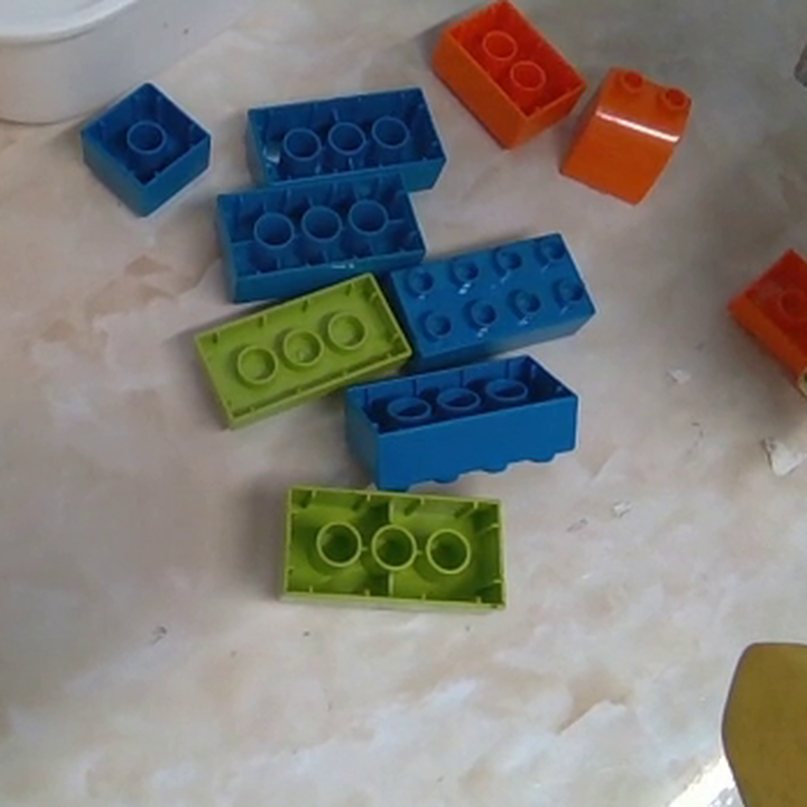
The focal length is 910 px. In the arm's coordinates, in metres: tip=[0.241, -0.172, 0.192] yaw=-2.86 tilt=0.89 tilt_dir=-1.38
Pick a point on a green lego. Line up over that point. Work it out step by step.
Green lego: pixel (394, 546)
Going straight down, the gripper lands at: (197, 735)
Error right in the image ≈ 0.055 m
Error up in the image ≈ 0.053 m
Image right, in the arm's axes = (cos(yaw), sin(yaw)) = (cos(-2.86), sin(-2.86)) = (-0.961, -0.278)
Image up, in the arm's axes = (-sin(yaw), cos(yaw)) = (0.278, -0.961)
Move = error right · image right + error up · image up = 0.055 · (-0.961, -0.278) + 0.053 · (0.278, -0.961) = (-0.038, -0.066) m
Goal = tip + move = (0.241, -0.172) + (-0.038, -0.066) = (0.203, -0.238) m
Length of the move = √((-0.038)² + (-0.066)²) = 0.076 m
Lined up before moving (within 0.02 m)? 0.076 ≥ 0.02, so no
